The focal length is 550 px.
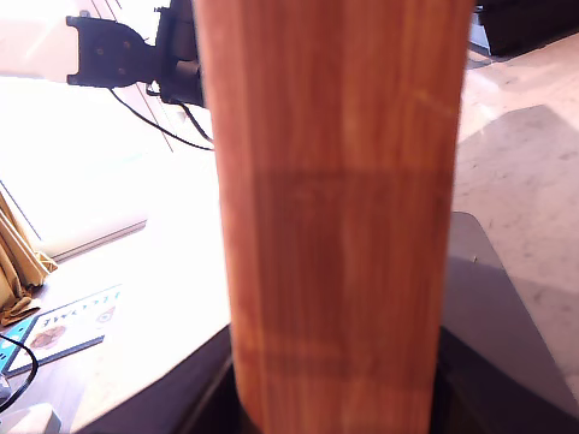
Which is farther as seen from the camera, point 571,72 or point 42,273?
point 42,273

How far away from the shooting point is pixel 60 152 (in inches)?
114.32

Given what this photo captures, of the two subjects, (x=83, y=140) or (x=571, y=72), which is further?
(x=83, y=140)

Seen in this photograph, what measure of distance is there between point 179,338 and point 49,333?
2.22 m

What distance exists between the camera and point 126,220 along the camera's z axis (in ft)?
10.23

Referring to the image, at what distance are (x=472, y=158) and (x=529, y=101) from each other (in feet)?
0.34

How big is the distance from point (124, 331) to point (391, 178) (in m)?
0.37

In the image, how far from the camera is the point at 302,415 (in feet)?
0.31

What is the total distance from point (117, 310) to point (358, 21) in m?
0.41

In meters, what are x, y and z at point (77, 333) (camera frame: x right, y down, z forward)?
(-0.841, 0.466, 2.256)

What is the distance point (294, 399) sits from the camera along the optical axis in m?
0.09

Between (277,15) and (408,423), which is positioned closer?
(277,15)

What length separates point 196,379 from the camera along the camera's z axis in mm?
96

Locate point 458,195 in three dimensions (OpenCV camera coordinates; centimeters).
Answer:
(12.1, -1.6, 38.6)

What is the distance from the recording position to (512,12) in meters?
0.57

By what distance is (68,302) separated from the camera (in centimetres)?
255.7

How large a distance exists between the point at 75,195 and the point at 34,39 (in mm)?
2702

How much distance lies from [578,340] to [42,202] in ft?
10.22

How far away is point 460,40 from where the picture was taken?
6.7 centimetres

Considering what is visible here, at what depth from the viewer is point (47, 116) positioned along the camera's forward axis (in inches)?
110.78

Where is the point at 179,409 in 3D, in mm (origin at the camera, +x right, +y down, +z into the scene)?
(-17, 30, 87)

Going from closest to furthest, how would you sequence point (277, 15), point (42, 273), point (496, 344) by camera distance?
1. point (277, 15)
2. point (496, 344)
3. point (42, 273)

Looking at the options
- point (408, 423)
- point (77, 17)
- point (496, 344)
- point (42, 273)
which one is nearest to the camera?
point (408, 423)
